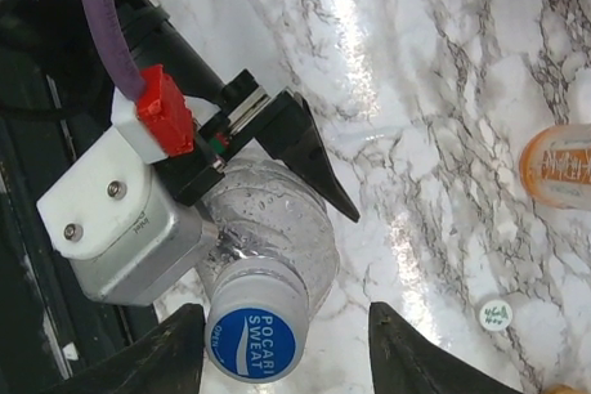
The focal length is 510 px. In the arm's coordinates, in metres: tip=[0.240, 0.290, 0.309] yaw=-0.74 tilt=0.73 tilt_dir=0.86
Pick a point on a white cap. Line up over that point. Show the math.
White cap: pixel (259, 314)
Where the gripper would land: (286, 312)
Error right in the image ≈ -0.008 m
Error up in the image ≈ 0.001 m
Image right, in the arm's axes = (cos(yaw), sin(yaw)) = (cos(-0.74), sin(-0.74)) = (0.738, -0.674)
Image up, in the arm's axes = (-sin(yaw), cos(yaw)) = (0.674, 0.738)
Move = error right × image right + error up × image up = -0.008 × (0.738, -0.674) + 0.001 × (0.674, 0.738) = (-0.005, 0.006) m
Goal = tip + move = (0.240, 0.290) + (-0.005, 0.006) = (0.235, 0.296) m
Length of the move = √((-0.005)² + 0.006²) = 0.008 m
Lined up already (within 0.02 m)? 0.008 < 0.02, so yes
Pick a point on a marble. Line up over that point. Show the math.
Marble: pixel (434, 49)
Where the gripper would land: (286, 312)
Error right in the image ≈ 0.105 m
Error up in the image ≈ 0.140 m
Image right, in the arm's axes = (cos(yaw), sin(yaw)) = (cos(-0.74), sin(-0.74)) = (0.738, -0.674)
Image up, in the arm's axes = (-sin(yaw), cos(yaw)) = (0.674, 0.738)
Move = error right × image right + error up × image up = 0.105 × (0.738, -0.674) + 0.140 × (0.674, 0.738) = (0.172, 0.033) m
Goal = tip + move = (0.240, 0.290) + (0.172, 0.033) = (0.412, 0.323) m
Length of the move = √(0.172² + 0.033²) = 0.175 m
Lined up already (within 0.02 m)? 0.175 ≥ 0.02, so no
